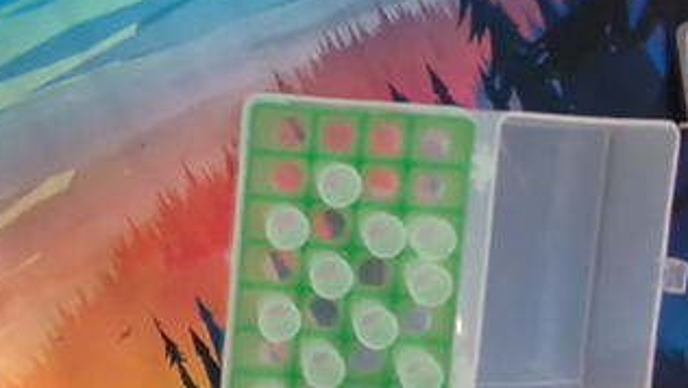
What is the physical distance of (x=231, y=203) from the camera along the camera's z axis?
0.500 meters

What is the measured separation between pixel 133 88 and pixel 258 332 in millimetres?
172

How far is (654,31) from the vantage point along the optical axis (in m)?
0.518

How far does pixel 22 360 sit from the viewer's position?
0.496m

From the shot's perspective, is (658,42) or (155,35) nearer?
(155,35)

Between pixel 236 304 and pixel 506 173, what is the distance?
0.162 metres

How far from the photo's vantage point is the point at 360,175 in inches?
14.46

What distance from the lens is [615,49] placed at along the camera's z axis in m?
0.516

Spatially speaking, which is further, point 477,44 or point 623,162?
point 477,44

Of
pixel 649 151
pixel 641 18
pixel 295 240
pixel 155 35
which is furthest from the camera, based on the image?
pixel 641 18

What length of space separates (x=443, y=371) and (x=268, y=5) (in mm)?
209

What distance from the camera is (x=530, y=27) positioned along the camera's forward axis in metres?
0.509

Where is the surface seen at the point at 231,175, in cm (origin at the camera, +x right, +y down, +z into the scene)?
(-5.7, -0.9, 49.8)

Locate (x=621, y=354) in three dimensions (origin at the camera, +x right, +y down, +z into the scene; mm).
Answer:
(120, 70, 453)

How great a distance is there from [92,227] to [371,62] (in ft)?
0.541

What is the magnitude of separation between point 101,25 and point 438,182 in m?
0.205

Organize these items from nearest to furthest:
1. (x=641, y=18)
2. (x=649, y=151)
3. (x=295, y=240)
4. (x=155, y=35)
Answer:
(x=295, y=240)
(x=649, y=151)
(x=155, y=35)
(x=641, y=18)

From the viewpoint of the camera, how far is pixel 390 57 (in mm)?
501

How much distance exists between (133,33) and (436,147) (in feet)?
0.617

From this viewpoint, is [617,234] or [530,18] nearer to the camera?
[617,234]

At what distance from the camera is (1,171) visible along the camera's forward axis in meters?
0.482

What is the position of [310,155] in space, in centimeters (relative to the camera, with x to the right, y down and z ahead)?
(-1.2, -1.4, 36.6)

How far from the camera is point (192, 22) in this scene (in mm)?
486
